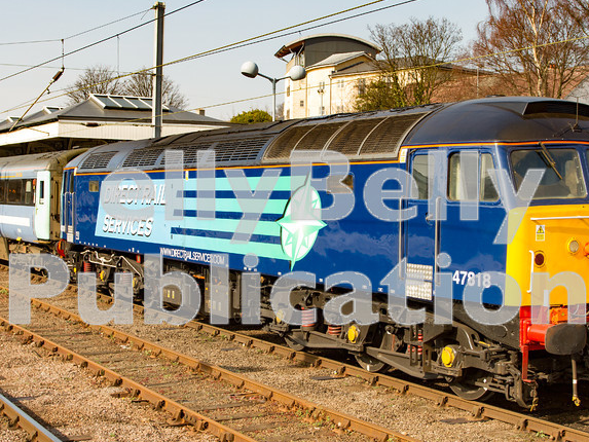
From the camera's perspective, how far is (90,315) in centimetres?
1598

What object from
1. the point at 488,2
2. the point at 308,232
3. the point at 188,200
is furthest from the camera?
the point at 488,2

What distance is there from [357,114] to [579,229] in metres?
4.05

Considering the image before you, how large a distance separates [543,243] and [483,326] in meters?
1.17

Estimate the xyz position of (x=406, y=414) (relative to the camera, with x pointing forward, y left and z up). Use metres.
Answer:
(8.98, -1.36, -2.36)

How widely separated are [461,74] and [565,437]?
120 ft

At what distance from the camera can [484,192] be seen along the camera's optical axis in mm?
8304

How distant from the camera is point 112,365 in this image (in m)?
11.7

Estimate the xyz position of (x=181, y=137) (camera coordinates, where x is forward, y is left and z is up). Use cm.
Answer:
(1532, 233, 173)

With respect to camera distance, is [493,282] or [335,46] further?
[335,46]

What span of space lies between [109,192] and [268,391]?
852 centimetres

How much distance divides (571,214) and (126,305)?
1115 cm

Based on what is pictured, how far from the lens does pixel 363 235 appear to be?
9.84 metres

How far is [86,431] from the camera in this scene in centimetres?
842

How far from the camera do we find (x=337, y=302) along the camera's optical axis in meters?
10.6

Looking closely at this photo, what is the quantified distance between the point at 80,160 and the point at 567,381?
13.7 metres

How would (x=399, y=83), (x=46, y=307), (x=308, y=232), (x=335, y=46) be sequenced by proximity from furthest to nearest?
(x=335, y=46) > (x=399, y=83) > (x=46, y=307) > (x=308, y=232)

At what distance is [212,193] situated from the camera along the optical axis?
518 inches

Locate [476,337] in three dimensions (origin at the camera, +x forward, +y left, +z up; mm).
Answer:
(8612, -2126, -1363)

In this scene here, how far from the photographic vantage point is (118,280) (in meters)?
17.0

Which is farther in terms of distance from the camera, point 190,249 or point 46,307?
point 46,307

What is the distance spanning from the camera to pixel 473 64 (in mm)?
41430

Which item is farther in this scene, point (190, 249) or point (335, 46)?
point (335, 46)
